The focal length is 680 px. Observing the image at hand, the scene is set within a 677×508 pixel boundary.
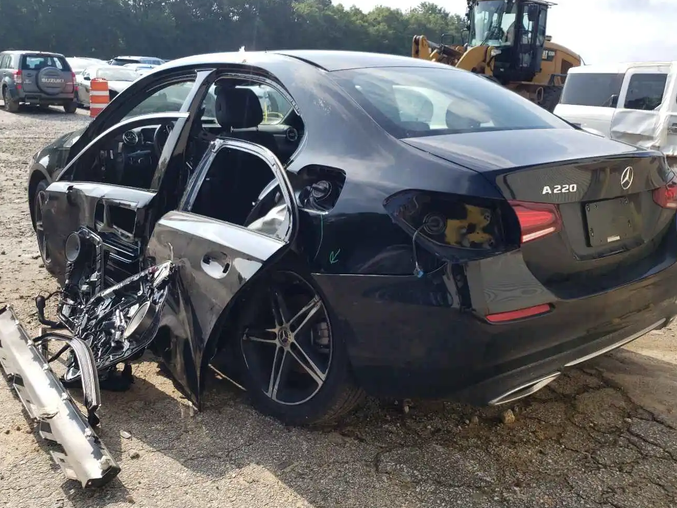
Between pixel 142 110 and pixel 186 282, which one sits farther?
pixel 142 110

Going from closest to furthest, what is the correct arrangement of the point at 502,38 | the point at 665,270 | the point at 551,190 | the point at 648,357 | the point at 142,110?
1. the point at 551,190
2. the point at 665,270
3. the point at 648,357
4. the point at 142,110
5. the point at 502,38

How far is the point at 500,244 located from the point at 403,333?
476 mm

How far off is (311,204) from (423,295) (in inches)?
25.3

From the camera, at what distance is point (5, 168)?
1048cm

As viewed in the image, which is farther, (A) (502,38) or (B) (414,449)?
(A) (502,38)

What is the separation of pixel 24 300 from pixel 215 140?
7.16 feet

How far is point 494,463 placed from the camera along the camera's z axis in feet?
9.10

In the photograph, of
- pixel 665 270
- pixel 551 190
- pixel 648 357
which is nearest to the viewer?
pixel 551 190

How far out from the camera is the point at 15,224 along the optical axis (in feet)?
22.7

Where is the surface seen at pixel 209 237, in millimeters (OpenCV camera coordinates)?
(-581, -74, 3083)

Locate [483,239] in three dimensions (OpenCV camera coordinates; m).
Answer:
(0.52, -0.05, 2.43)

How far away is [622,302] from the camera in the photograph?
2732 millimetres

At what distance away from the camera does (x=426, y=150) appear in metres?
2.62

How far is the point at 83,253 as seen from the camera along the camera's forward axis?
403 cm

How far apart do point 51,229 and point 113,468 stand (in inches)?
92.6

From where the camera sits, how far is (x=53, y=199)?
14.5ft

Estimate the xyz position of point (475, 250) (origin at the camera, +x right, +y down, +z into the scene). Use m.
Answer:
(0.49, -0.01, 2.41)

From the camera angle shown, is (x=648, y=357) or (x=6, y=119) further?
(x=6, y=119)

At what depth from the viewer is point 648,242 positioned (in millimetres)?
2950

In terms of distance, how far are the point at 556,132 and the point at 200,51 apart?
2540 inches

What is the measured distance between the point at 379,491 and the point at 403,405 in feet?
2.18

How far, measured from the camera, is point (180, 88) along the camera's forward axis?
4.06 meters
